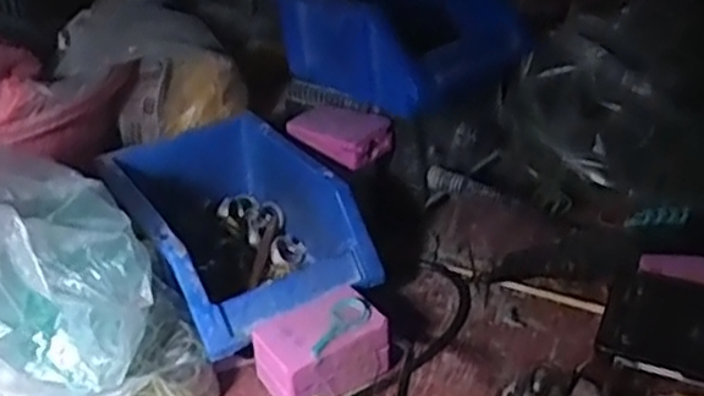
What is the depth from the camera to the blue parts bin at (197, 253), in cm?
56.1
